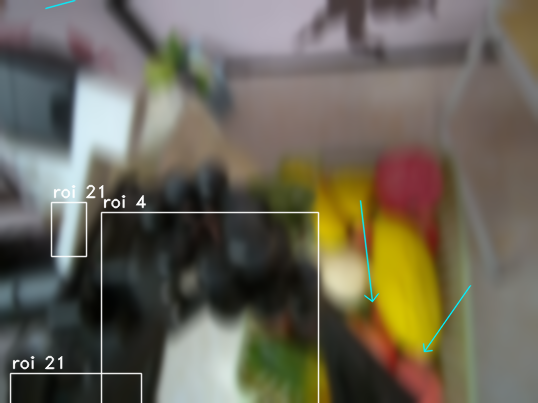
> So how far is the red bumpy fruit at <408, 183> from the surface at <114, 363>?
11 in.
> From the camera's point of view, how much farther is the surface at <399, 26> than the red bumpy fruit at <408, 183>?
7 in.
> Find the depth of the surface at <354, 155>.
12 in.
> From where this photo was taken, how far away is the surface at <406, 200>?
10 in.
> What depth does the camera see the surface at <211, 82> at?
21 in.
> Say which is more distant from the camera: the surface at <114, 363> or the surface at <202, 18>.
The surface at <202, 18>.
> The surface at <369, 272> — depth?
11 in.
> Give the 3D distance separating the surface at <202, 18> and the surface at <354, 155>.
21 in.
